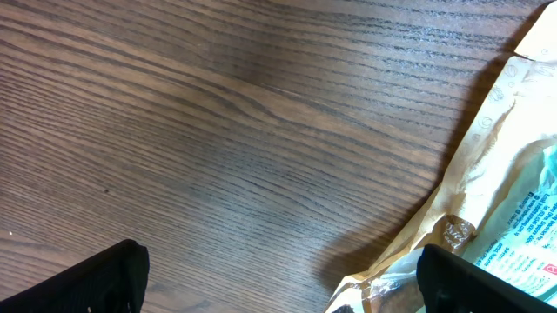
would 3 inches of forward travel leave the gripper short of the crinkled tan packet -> No.
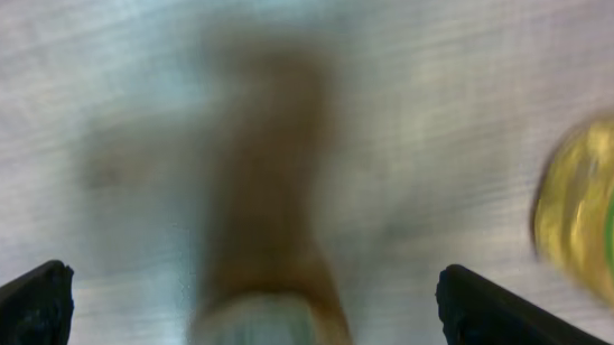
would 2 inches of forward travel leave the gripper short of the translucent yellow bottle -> No.
